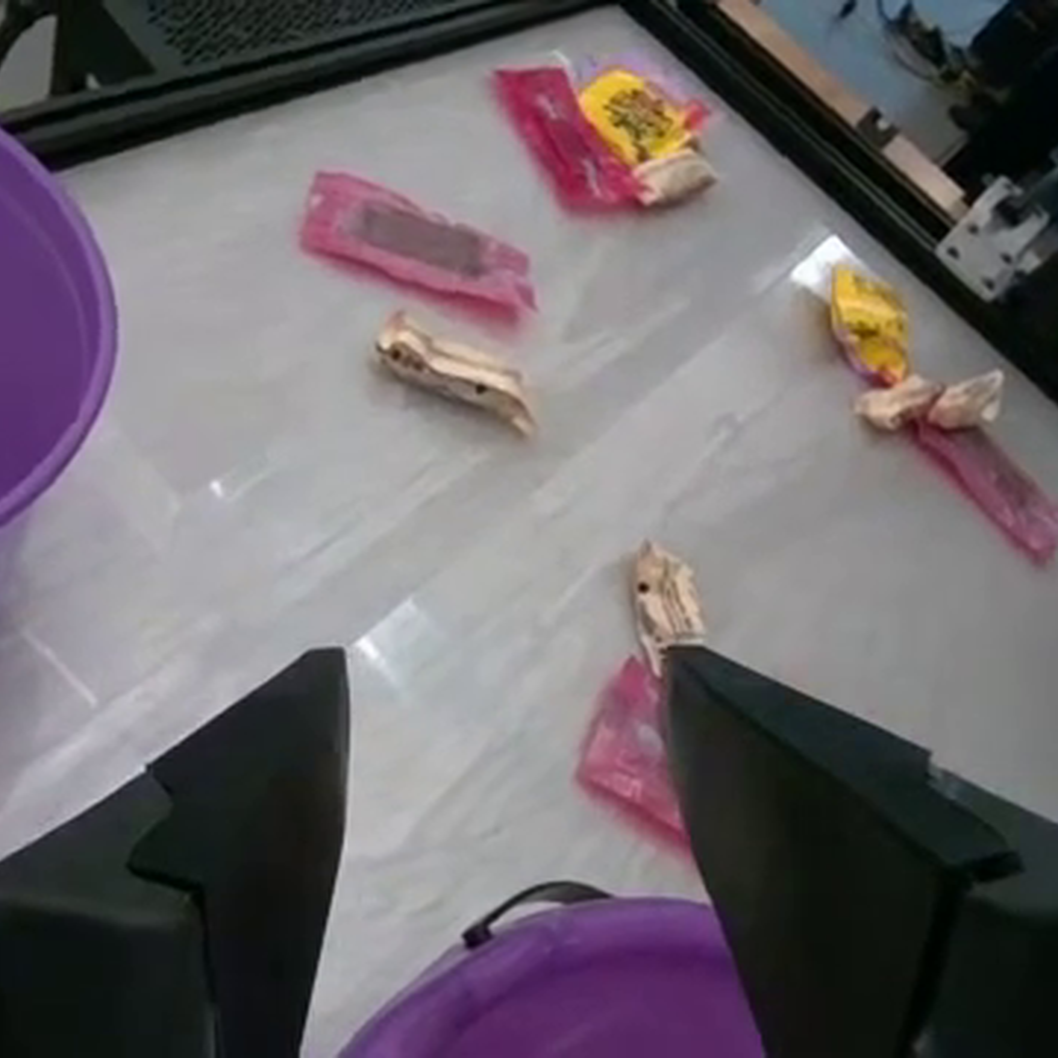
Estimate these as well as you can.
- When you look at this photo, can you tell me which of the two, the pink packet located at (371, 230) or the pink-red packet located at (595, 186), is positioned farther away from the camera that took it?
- The pink-red packet is the more distant one.
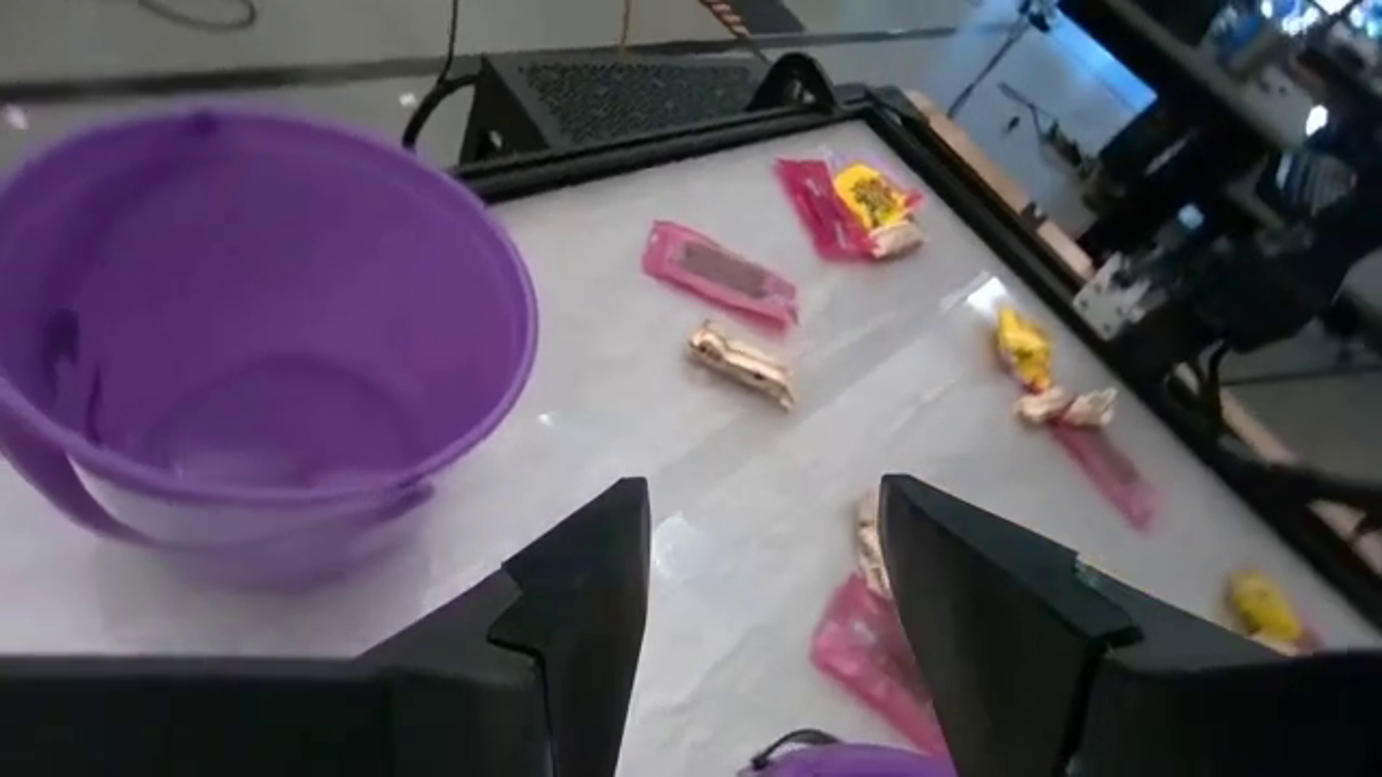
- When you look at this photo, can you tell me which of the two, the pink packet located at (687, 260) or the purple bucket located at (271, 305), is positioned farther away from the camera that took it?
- The pink packet is the more distant one.
